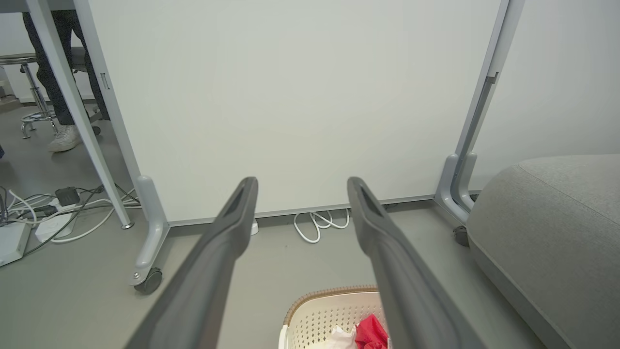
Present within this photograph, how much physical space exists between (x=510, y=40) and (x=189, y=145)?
0.917m

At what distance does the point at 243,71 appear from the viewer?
0.558 metres

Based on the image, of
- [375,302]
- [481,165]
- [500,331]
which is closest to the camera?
[375,302]

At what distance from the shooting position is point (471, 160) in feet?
2.647

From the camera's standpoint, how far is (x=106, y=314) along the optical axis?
544mm

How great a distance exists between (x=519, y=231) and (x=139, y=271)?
34.51 inches

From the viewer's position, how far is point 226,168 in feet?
2.185

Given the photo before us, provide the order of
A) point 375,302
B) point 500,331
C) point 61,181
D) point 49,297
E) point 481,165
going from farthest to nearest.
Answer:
point 61,181 → point 481,165 → point 49,297 → point 500,331 → point 375,302

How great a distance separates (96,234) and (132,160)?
392 millimetres

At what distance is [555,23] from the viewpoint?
62.7 cm

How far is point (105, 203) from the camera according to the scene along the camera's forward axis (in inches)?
36.05

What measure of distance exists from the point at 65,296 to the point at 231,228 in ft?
2.771

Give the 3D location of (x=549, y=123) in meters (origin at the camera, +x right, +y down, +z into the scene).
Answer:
(0.846, -0.152, 0.798)

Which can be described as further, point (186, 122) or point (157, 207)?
point (157, 207)

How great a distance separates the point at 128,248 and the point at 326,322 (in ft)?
2.150

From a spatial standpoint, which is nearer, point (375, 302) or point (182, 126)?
point (375, 302)

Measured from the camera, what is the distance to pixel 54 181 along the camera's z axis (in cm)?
103.6

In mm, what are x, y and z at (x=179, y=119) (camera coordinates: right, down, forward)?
(-318, -115, 584)

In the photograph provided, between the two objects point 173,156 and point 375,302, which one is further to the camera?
point 173,156

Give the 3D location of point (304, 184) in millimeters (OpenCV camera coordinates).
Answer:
(-10, 55, 736)

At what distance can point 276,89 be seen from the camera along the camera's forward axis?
23.24 inches

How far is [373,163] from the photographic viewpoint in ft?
2.439

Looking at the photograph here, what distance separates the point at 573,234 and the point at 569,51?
65.2 cm
